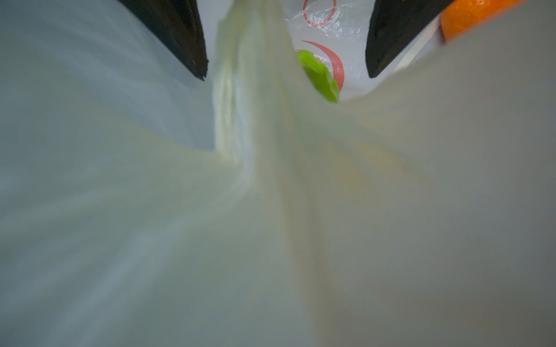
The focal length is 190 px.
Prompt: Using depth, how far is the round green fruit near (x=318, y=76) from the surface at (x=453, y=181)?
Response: 183 mm.

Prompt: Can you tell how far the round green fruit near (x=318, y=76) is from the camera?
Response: 176 mm.

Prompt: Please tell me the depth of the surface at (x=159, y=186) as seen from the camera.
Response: 199 mm.

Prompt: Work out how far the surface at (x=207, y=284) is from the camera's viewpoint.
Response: 216 mm.

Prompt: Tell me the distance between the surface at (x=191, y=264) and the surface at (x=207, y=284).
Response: 28 mm.

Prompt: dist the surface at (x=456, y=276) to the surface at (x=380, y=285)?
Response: 93 mm.

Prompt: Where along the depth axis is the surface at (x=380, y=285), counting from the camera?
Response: 229 mm.

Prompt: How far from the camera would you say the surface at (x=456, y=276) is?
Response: 232 mm.

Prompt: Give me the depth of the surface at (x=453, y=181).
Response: 214 mm.

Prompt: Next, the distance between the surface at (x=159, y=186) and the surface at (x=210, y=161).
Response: 58 mm.

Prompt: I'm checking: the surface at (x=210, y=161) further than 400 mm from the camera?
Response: No.

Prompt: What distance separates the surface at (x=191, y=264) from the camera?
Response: 211 mm.

